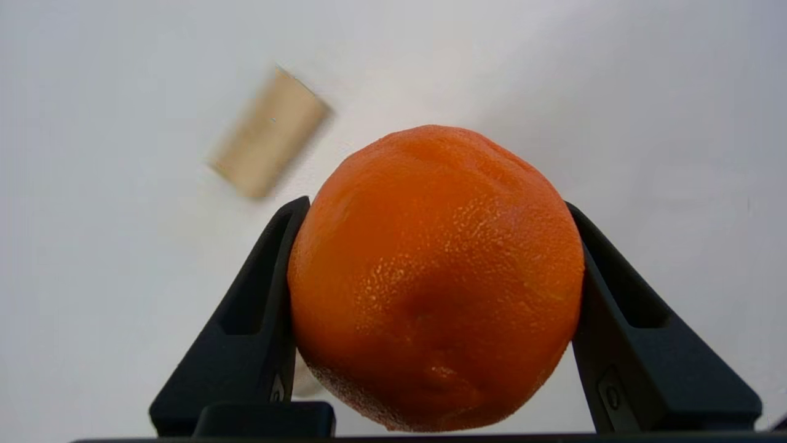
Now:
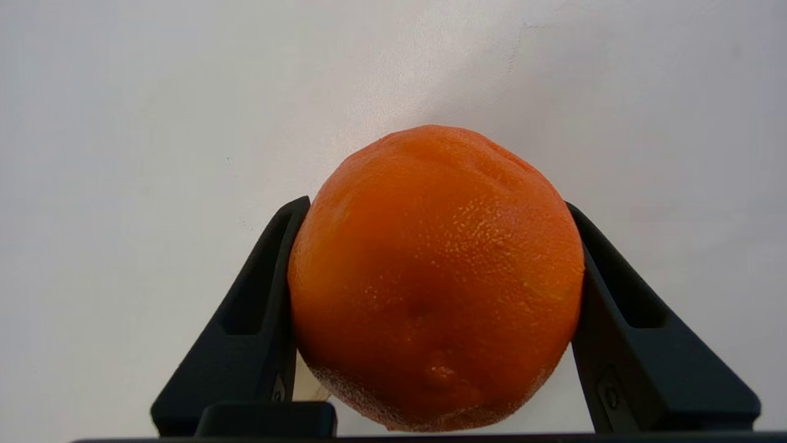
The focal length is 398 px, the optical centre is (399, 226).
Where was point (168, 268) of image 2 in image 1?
[178, 62]
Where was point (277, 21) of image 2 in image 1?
out of view
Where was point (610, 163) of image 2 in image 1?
out of view
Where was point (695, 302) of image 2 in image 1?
[592, 92]
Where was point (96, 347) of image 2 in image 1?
[118, 129]
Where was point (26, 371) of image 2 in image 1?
[63, 150]
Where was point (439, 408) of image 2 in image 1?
on the gripper
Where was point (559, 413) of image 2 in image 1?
hidden
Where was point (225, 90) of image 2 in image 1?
out of view
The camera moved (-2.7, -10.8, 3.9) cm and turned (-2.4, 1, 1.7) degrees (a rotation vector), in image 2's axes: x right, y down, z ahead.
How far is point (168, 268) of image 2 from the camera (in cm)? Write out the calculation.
In image 1: (178, 62)
Lens distortion: small
With the camera's turn undone = (178, 62) rotated by (2.4, -1, -1.7) degrees = (159, 47)
Parallax in y = 47 - 268 = -221 px
Pixels from centre = 47 - 226 = -179 px
Depth = (focal length * move down - pixels from centre * move ahead) / parallax = (398 * (-10.8) - (-179) * 3.9) / (-221) = (-4298.4 - (-698.1)) / (-221) = -3600.3 / (-221) = 16.3 cm
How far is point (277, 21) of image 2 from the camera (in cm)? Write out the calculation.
In image 1: out of view, so can't triangulate
Depth: about 14.3 cm
